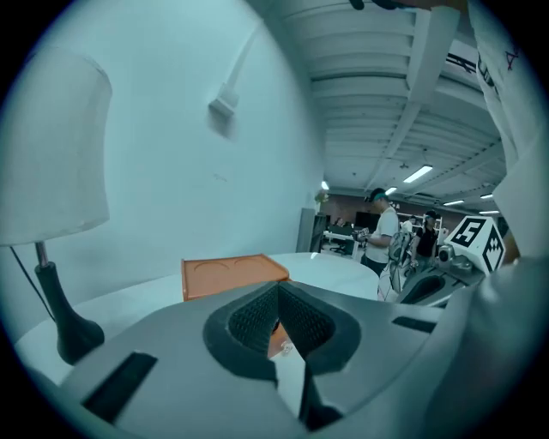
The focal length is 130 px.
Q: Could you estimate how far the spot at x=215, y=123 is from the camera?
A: 356 mm.
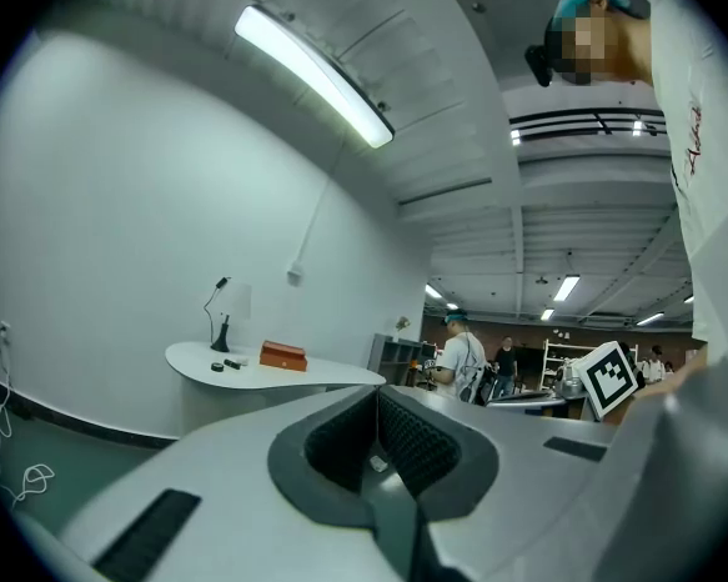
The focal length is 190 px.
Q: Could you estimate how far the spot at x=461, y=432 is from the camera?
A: 55 mm.
